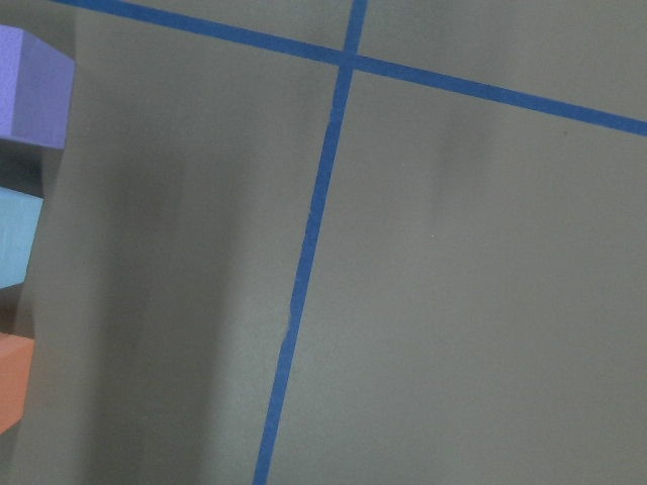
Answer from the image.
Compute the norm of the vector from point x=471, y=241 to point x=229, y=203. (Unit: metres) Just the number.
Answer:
0.177
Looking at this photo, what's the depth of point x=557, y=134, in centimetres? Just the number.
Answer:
33.6
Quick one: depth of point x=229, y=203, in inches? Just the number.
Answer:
13.0
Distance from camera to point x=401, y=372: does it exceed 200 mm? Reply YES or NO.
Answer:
YES
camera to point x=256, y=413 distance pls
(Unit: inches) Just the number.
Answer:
13.5
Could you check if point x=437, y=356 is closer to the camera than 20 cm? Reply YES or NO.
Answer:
NO
